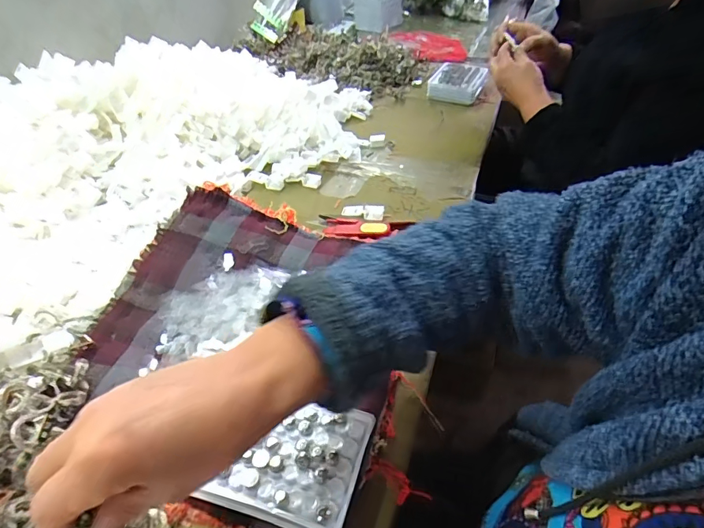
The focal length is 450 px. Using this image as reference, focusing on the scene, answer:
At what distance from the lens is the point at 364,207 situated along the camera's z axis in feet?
1.97

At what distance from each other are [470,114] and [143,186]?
0.59 m

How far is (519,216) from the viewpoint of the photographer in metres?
0.31

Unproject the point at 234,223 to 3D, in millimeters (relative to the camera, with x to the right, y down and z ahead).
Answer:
(-136, -47, 515)

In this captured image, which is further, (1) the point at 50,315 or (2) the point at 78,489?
(1) the point at 50,315

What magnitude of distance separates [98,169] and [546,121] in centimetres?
67.7

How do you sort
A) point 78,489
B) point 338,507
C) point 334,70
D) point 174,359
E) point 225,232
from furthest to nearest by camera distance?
point 334,70 → point 225,232 → point 174,359 → point 338,507 → point 78,489

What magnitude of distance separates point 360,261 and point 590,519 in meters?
0.20

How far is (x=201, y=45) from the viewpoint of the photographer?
80.2 centimetres

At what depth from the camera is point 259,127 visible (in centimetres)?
72.5

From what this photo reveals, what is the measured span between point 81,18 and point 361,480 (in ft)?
2.73

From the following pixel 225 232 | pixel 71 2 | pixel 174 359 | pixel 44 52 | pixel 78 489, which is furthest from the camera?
pixel 71 2

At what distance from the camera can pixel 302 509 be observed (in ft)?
1.00

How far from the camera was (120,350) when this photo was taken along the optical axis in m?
0.42

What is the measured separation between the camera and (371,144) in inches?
29.80

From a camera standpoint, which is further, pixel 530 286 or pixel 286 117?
pixel 286 117

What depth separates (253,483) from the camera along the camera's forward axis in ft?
1.05

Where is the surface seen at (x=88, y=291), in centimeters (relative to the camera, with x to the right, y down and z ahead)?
(-28.3, 2.9, 47.9)

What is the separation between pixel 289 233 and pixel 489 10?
1282 mm

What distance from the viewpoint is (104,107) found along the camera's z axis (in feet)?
2.18

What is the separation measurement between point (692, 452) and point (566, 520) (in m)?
0.10

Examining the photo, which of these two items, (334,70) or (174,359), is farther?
(334,70)

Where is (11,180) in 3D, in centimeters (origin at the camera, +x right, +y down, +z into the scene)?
(-41.4, -10.2, 54.4)
